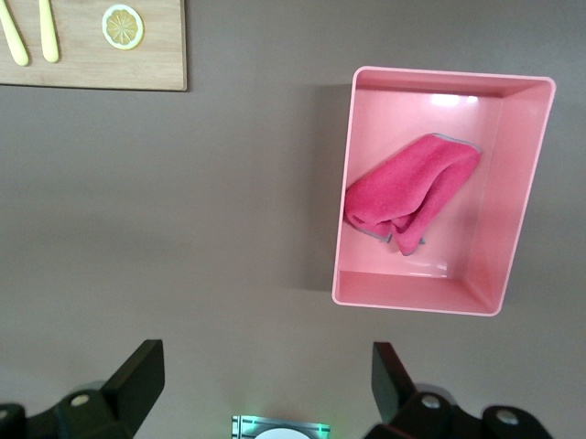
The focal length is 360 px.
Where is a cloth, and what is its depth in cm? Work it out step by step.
Pixel: (411, 187)
Endpoints: (369, 233), (441, 137)
Span in the image = √((441 − 369)² + (233 − 137)²) = 120 px
Physical span ≈ 18.1 cm
Distance = focal length × physical span ÷ span in the image = 360 × 18.1 ÷ 120 = 54.3 cm
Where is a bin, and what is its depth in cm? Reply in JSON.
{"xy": [526, 183], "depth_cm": 45.8}
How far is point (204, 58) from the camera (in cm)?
52.6
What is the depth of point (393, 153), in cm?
55.2
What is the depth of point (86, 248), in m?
0.619
